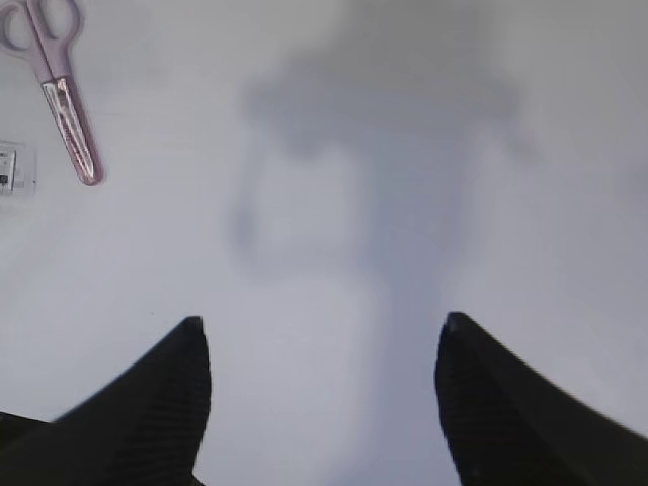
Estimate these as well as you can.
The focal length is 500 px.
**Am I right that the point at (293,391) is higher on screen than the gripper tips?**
Nope

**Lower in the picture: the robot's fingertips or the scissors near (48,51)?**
The robot's fingertips

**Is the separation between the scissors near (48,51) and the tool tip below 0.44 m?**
Yep

